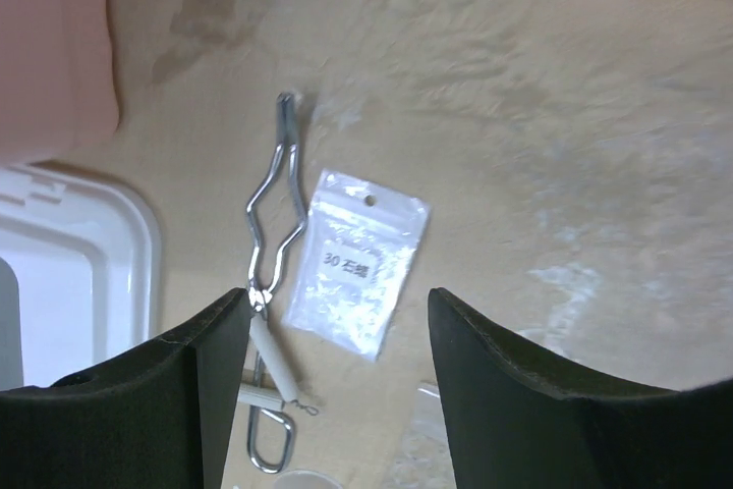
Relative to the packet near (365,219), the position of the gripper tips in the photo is lower.
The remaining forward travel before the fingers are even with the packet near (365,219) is 0.074 m.
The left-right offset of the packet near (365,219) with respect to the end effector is 0.013 m to the right.
